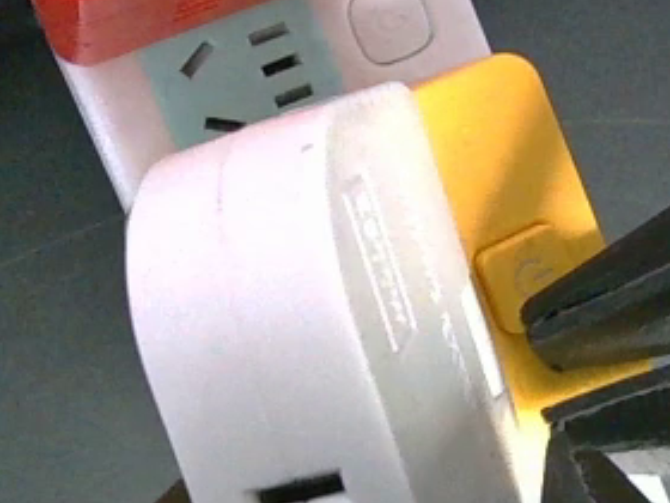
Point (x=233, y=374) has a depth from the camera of 7.5 centimetres.
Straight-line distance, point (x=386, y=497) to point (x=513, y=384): 4.9 centimetres.
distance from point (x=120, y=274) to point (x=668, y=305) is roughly 12.7 centimetres
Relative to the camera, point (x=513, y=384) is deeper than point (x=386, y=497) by 4.5 centimetres.
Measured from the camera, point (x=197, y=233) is 7.7 centimetres away.
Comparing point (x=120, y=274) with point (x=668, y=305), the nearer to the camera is point (x=668, y=305).
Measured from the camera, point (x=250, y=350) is 7.5 centimetres away.
